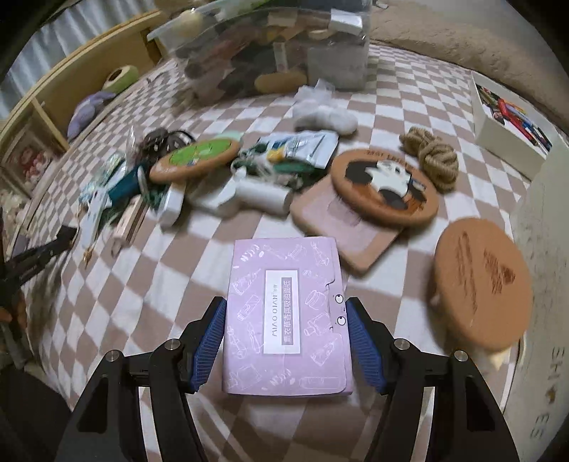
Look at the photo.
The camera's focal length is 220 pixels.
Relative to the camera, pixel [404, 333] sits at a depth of one hundred nineteen millimetres.
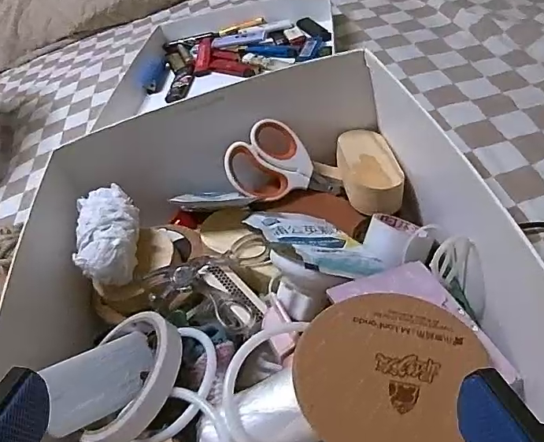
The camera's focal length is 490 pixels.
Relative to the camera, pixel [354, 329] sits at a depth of two hundred twenty millimetres.
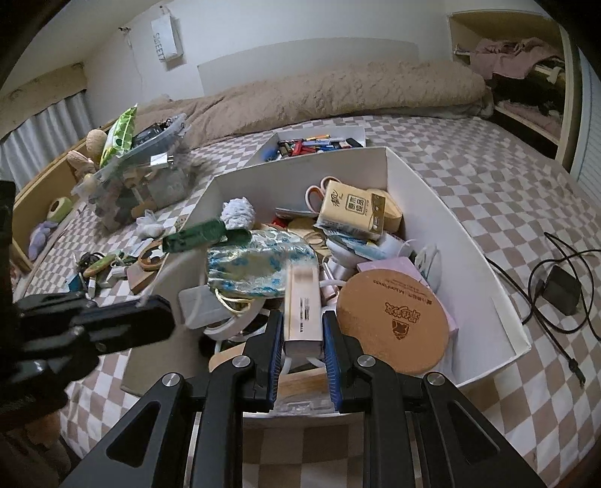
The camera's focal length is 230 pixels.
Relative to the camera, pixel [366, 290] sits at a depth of one hundred seventy-four millimetres.
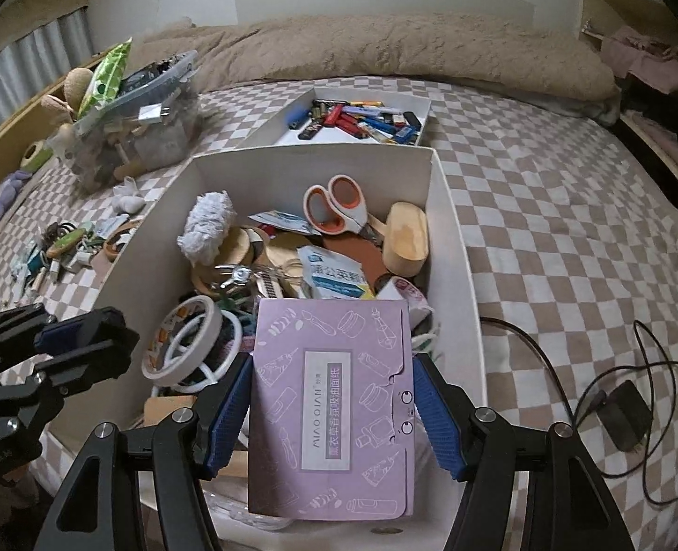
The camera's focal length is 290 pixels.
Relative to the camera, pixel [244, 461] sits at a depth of one hundred forty-seven millimetres.
